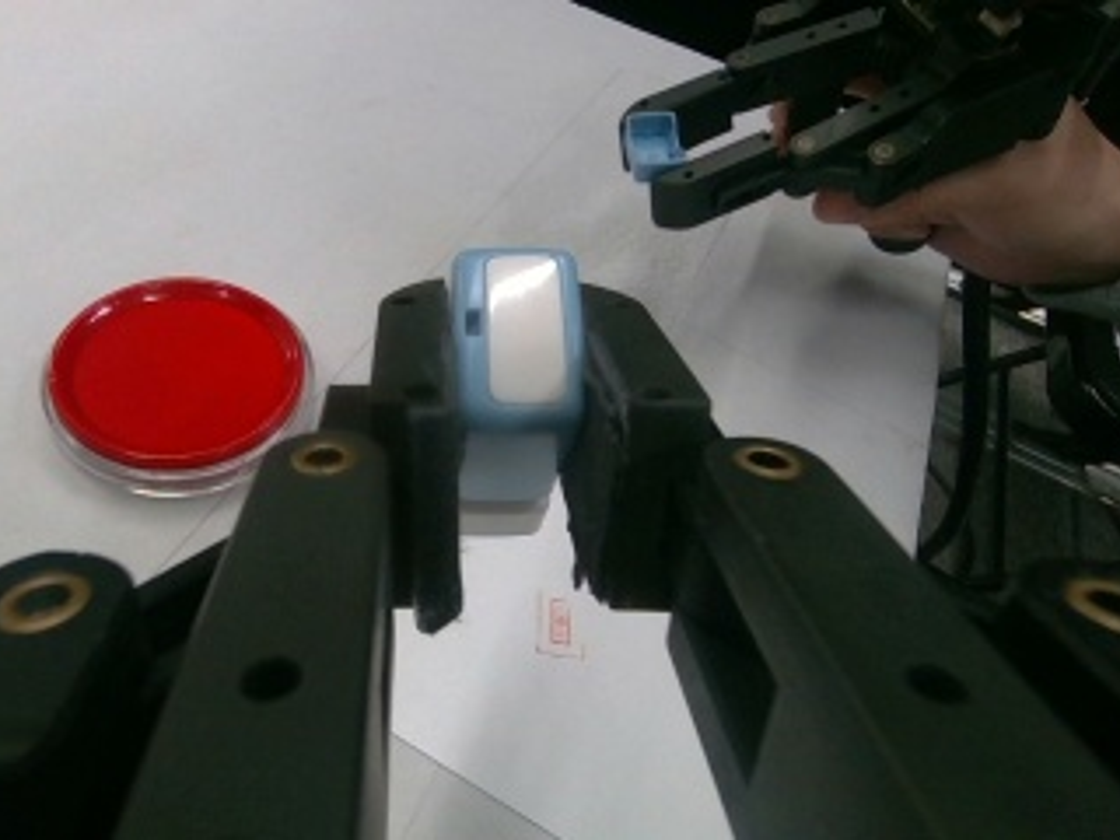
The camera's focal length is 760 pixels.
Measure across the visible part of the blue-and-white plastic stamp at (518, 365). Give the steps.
Actual size ≈ 4.2 cm
Opposite edges: (518, 250), (518, 530)
Size in pixels = 530 − 250 = 280 px
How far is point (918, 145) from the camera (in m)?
0.22
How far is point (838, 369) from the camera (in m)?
0.31
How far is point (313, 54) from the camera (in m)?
0.39
